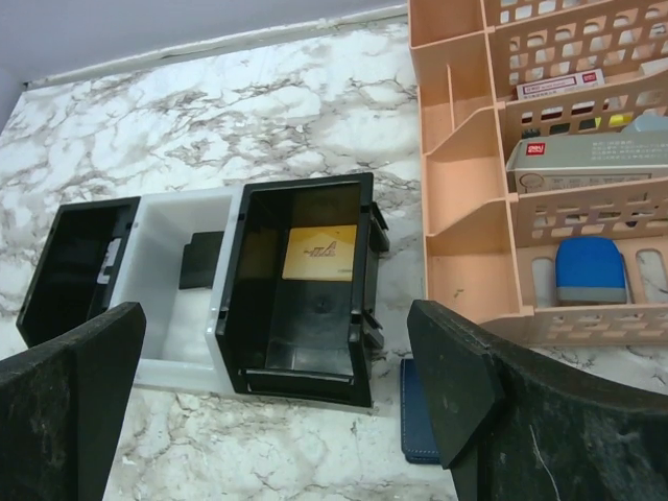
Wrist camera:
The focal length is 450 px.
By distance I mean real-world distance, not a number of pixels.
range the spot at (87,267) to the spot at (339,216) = 30.9 cm.
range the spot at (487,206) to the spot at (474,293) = 8.6 cm.
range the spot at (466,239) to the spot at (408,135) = 15.2 cm.
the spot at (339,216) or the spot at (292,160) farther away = The spot at (292,160).
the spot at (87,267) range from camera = 50.7 cm.
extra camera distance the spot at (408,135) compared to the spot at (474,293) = 9.3 cm.
